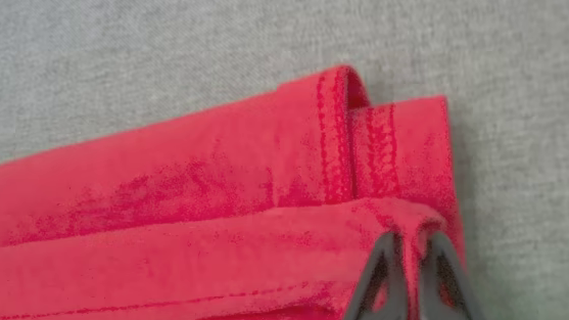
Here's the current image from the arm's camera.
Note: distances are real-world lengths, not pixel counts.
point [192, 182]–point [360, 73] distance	5.4 centimetres.
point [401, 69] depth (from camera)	13.0 centimetres.
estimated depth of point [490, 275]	10.4 centimetres.
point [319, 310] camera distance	11.8 centimetres.
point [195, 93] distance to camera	16.2 centimetres.
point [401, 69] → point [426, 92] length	1.0 centimetres.
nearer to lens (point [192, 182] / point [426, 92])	Point [426, 92].
